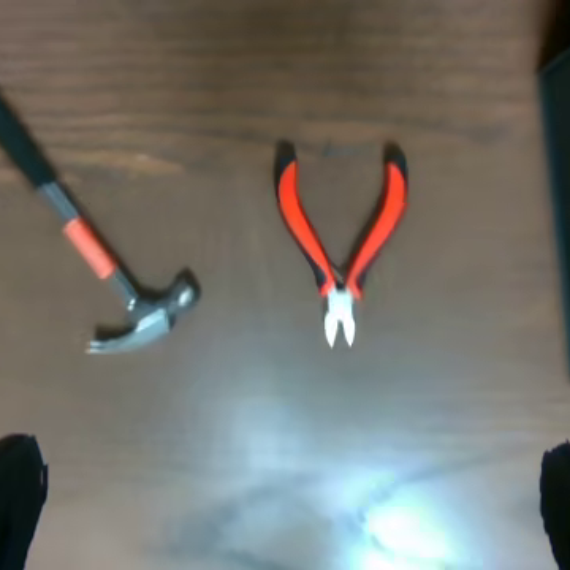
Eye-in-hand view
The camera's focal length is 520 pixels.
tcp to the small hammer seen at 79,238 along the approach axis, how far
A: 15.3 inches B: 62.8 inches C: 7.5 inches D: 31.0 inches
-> C: 7.5 inches
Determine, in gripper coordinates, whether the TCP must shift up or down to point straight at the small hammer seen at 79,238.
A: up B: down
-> B: down
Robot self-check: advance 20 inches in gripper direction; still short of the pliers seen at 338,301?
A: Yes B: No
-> B: No
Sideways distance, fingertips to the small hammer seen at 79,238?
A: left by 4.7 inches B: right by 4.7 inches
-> A: left by 4.7 inches
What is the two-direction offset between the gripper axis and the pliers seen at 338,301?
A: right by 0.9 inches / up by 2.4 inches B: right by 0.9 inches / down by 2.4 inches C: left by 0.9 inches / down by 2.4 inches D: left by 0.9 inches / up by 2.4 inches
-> B: right by 0.9 inches / down by 2.4 inches
